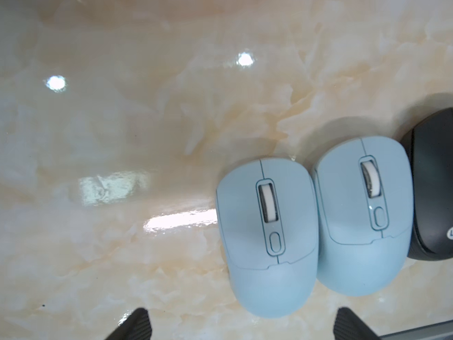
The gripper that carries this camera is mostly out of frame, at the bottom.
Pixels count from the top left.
Which way is the light blue mouse at pixel (266, 196) from the hand, and how far along each of the hand's axes?
Answer: 0.5 inches right; 1.1 inches up; 2.0 inches forward
